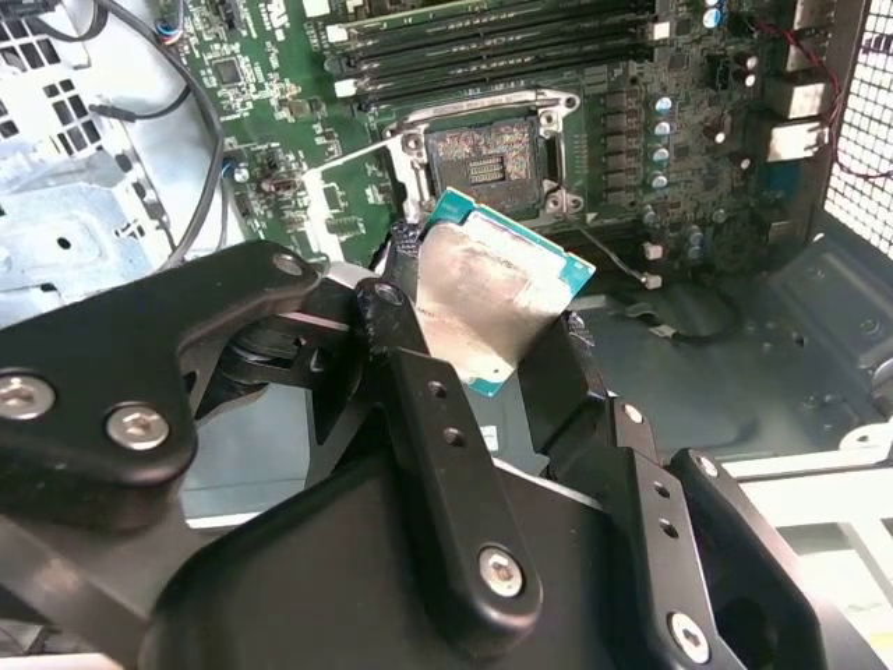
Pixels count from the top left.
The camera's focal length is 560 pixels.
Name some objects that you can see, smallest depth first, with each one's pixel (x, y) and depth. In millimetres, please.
black cable: [99, 20], 253 mm
green motherboard: [342, 120], 290 mm
black cable: [123, 115], 292 mm
black cable: [736, 320], 305 mm

